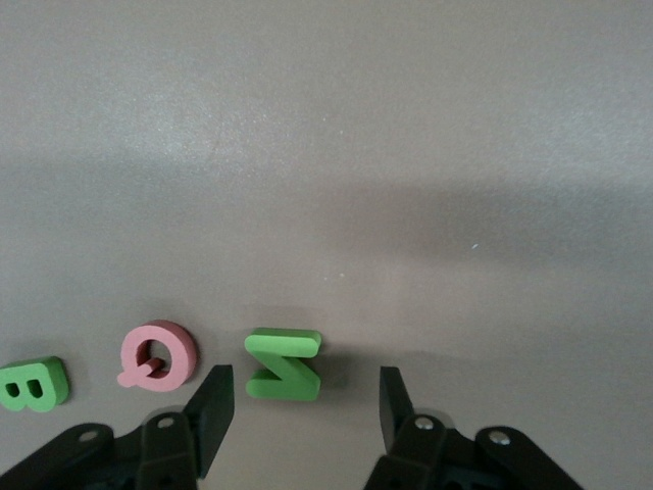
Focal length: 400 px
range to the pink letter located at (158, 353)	18.3 centimeters
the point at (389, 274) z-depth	16.6 centimeters
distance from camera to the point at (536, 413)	17.1 centimeters
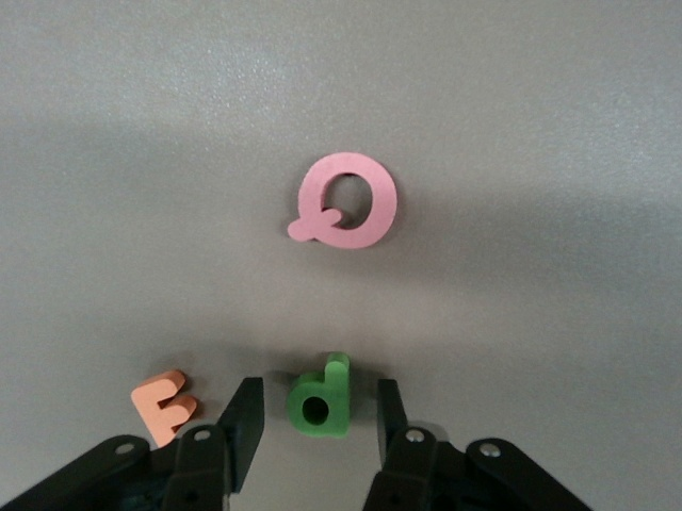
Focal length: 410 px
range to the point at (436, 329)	15.3 centimeters
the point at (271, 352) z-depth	16.1 centimeters
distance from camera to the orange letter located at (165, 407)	16.4 centimeters
